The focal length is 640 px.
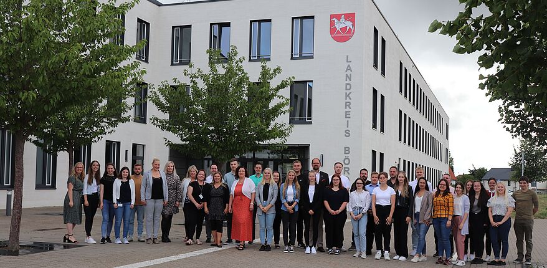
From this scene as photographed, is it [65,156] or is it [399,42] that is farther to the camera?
[399,42]

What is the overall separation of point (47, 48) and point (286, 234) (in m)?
5.69

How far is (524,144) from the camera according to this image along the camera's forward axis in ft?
178

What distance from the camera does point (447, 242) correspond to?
37.6 ft

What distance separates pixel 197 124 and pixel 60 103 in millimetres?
7240

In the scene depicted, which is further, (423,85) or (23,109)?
(423,85)

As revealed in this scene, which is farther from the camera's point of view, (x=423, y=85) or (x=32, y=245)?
(x=423, y=85)

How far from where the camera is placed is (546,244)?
16281mm

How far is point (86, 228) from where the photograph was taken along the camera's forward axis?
13.1 metres

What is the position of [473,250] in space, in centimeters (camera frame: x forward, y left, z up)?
(1209, -378, -221)

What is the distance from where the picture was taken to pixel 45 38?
35.4 ft

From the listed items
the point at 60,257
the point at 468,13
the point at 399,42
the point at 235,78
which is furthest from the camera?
the point at 399,42

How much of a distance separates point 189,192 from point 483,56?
682 centimetres

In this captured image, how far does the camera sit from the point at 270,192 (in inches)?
500

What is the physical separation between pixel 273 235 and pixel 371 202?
310 centimetres

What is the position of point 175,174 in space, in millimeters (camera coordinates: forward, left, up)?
(13820, 2117, -867)

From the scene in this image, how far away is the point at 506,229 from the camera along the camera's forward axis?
1173cm

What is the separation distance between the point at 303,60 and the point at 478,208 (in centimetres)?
1781

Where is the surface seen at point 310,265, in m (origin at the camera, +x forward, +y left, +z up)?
(10.72, -0.62, -2.20)

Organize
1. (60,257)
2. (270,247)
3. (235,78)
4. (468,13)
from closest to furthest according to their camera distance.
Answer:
(468,13) < (60,257) < (270,247) < (235,78)

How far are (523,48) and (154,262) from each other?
257 inches

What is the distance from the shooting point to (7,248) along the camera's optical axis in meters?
11.3

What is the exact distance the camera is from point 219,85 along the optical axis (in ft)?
61.1
